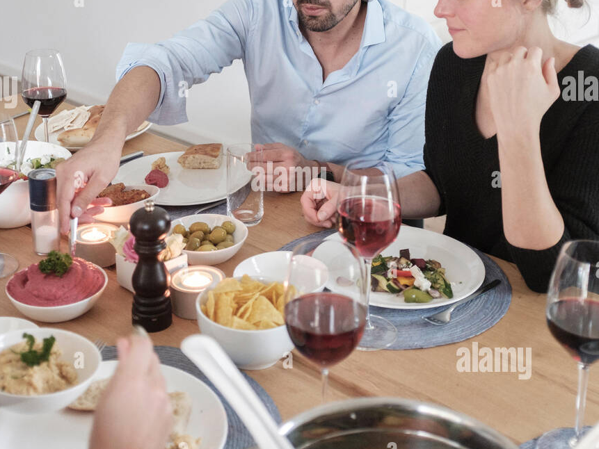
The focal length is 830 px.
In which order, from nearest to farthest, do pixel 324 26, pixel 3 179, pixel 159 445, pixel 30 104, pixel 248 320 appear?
pixel 159 445
pixel 248 320
pixel 3 179
pixel 30 104
pixel 324 26

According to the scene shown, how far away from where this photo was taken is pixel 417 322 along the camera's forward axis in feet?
4.11

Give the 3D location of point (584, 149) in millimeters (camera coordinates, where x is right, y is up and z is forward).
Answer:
(502, 133, 1472)

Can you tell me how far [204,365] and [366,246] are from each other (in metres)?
0.54

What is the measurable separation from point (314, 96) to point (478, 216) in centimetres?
66

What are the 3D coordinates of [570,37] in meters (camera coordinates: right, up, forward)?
(1.77, 1.22, 5.44)

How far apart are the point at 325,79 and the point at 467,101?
537 millimetres

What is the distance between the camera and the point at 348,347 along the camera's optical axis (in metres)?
0.92

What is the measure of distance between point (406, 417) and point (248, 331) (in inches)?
15.7

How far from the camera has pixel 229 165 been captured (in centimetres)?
155

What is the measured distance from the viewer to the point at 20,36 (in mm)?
4866

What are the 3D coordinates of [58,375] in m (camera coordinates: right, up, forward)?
(-0.29, -0.18, 1.01)

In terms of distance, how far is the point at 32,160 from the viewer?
1.73m

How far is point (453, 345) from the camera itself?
3.90 feet

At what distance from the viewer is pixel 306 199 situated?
155 cm

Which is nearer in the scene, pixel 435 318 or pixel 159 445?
pixel 159 445

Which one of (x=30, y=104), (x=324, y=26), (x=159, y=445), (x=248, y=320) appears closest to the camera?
(x=159, y=445)

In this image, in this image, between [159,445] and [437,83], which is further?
[437,83]

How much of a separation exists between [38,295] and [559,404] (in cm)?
75

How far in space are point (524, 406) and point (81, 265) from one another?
2.26 feet

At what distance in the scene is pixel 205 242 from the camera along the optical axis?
1.42 metres

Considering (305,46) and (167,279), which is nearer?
(167,279)

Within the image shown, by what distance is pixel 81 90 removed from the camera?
4526 mm
